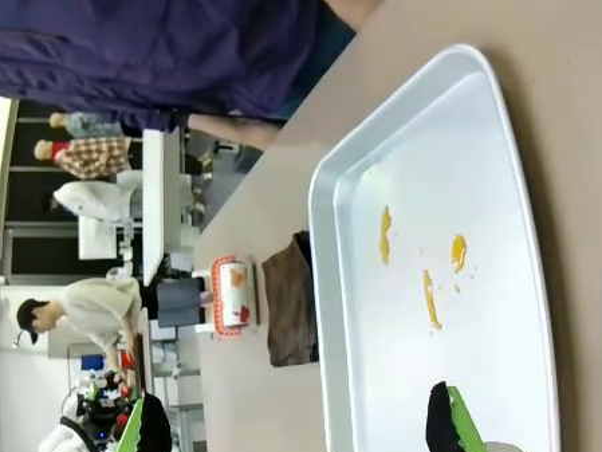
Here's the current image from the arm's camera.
[request] From the camera, how far is the silver tray at pixel x=494, y=369?
[1] 12.9 inches
[2] 20.3 inches
[3] 31.9 inches
[4] 8.2 inches
[reply] [1]
[request] is pixel x=347, y=126 further away than 11 inches from cam
[1] Yes
[2] No
[reply] [1]
[request] Checking: how far is pixel x=502, y=134 from my camera right now?
[1] 26.6 inches
[2] 54.2 inches
[3] 13.0 inches
[reply] [3]
[request] Identify the one closer to the camera: pixel x=232, y=215 or pixel x=441, y=428.
[1] pixel x=232, y=215
[2] pixel x=441, y=428
[reply] [2]
[request] Which is closest to the camera between pixel x=16, y=149 and pixel x=42, y=30?
[1] pixel x=42, y=30
[2] pixel x=16, y=149
[reply] [1]
[request] Give the 3D distance separating pixel x=42, y=30 and the silver tray at pixel x=494, y=369.
[1] 26.3 inches
[2] 15.2 inches
[3] 8.8 inches
[4] 5.1 inches
[reply] [1]
